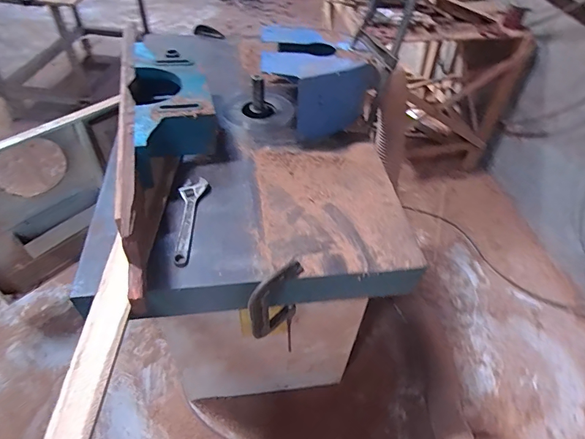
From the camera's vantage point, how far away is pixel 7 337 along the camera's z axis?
1.427 m

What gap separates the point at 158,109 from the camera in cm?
86.5

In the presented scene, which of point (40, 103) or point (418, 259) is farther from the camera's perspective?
point (40, 103)

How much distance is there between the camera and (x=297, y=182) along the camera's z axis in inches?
36.39

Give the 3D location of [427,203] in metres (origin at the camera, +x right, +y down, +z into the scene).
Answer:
(0.697, -0.081, 2.007)

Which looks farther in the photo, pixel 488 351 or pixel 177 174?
pixel 488 351

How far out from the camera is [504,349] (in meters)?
1.484

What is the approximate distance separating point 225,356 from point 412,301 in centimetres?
79.4

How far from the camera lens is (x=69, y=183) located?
1364 mm

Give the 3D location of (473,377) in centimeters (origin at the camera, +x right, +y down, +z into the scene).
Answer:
(65.1, 56.7, 138.9)

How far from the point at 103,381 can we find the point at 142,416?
0.827 meters

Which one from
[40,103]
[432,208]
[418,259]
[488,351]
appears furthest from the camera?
[40,103]

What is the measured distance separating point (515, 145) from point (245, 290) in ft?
5.890

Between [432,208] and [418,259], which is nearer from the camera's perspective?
[418,259]

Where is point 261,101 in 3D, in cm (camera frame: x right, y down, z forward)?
(-8.6, -33.3, 111.3)

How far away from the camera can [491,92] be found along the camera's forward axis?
1.984m

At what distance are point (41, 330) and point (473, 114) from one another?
7.351 feet

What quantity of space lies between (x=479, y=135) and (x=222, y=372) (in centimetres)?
180.5

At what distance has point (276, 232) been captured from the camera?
2.684 ft

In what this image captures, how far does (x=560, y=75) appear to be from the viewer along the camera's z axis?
5.384 feet

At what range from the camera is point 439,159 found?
222.6 cm

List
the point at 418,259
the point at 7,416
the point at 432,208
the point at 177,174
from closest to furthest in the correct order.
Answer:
the point at 418,259, the point at 177,174, the point at 7,416, the point at 432,208

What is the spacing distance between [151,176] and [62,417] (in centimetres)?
50.5
